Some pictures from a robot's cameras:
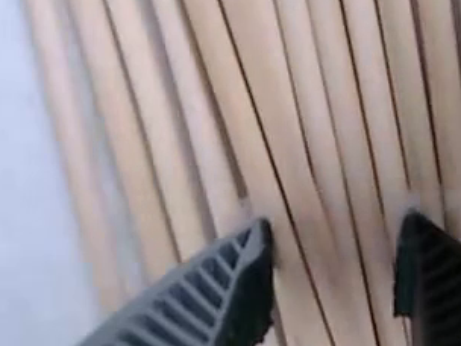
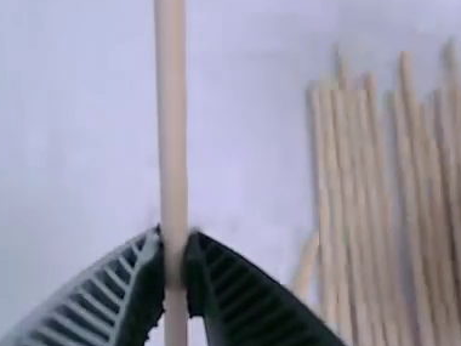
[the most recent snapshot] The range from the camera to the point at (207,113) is 314 mm.
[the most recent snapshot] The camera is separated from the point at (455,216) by 270 mm.
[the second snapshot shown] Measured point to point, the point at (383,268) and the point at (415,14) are 138 mm apart.
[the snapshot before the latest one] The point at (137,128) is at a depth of 138 mm.
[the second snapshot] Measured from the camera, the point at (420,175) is 278 mm away.
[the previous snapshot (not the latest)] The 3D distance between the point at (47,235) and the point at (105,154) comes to 22 mm.
